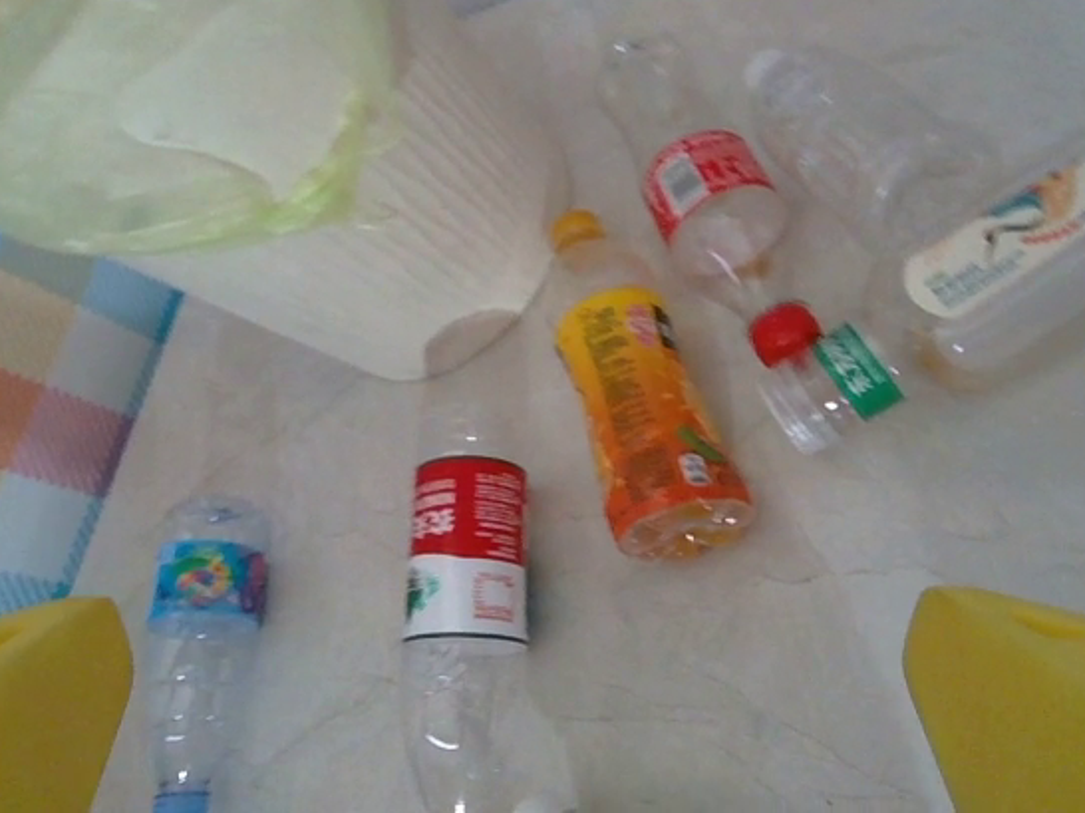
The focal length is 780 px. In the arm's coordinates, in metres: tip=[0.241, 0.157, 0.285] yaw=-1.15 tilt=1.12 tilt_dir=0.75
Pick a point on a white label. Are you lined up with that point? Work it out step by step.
White label: pixel (1006, 249)
Spot straight below the gripper: (941, 756)
Gap right in the picture ≈ 0.079 m
Gap up in the picture ≈ 0.161 m
Picture right, in the arm's axes = (cos(yaw), sin(yaw)) = (cos(-1.15), sin(-1.15)) = (0.408, -0.913)
Picture up, in the arm's axes = (-sin(yaw), cos(yaw)) = (0.913, 0.408)
Move = gap right · picture right + gap up · picture up = 0.079 · (0.408, -0.913) + 0.161 · (0.913, 0.408) = (0.179, -0.006) m
Goal = tip + move = (0.241, 0.157) + (0.179, -0.006) = (0.420, 0.151) m
Distance to move = √(0.179² + (-0.006)²) = 0.179 m
Lined up (within 0.02 m)? 0.179 ≥ 0.02, so no
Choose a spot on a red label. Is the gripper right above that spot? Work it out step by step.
Red label: pixel (720, 187)
Spot straight below the gripper: (941, 756)
Gap right in the picture ≈ -0.020 m
Gap up in the picture ≈ 0.244 m
Picture right, in the arm's axes = (cos(yaw), sin(yaw)) = (cos(-1.15), sin(-1.15)) = (0.408, -0.913)
Picture up, in the arm's axes = (-sin(yaw), cos(yaw)) = (0.913, 0.408)
Move = gap right · picture right + gap up · picture up = -0.020 · (0.408, -0.913) + 0.244 · (0.913, 0.408) = (0.215, 0.118) m
Goal = tip + move = (0.241, 0.157) + (0.215, 0.118) = (0.456, 0.275) m
Distance to move = √(0.215² + 0.118²) = 0.245 m
Lined up (within 0.02 m)? 0.245 ≥ 0.02, so no
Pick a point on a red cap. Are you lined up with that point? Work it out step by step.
Red cap: pixel (785, 332)
Spot straight below the gripper: (941, 756)
Gap right in the picture ≈ -0.010 m
Gap up in the picture ≈ 0.167 m
Picture right, in the arm's axes = (cos(yaw), sin(yaw)) = (cos(-1.15), sin(-1.15)) = (0.408, -0.913)
Picture up, in the arm's axes = (-sin(yaw), cos(yaw)) = (0.913, 0.408)
Move = gap right · picture right + gap up · picture up = -0.010 · (0.408, -0.913) + 0.167 · (0.913, 0.408) = (0.148, 0.077) m
Goal = tip + move = (0.241, 0.157) + (0.148, 0.077) = (0.389, 0.234) m
Distance to move = √(0.148² + 0.077²) = 0.167 m
Lined up (within 0.02 m)? 0.167 ≥ 0.02, so no
